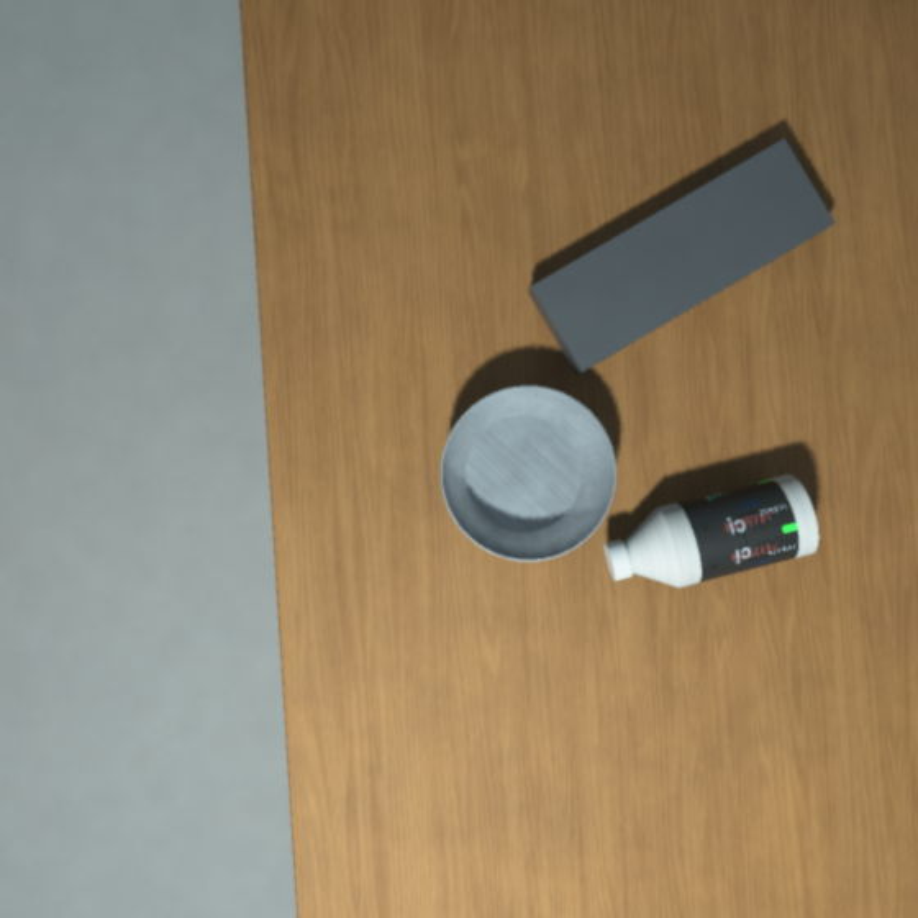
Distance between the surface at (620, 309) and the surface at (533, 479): 6.0 inches
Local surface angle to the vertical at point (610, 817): 90°
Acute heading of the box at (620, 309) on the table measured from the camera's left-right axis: 30°
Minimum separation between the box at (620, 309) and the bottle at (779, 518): 4.8 inches
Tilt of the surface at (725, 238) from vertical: 90°
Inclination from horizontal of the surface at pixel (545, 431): 1°
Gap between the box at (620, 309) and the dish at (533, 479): 1.1 inches
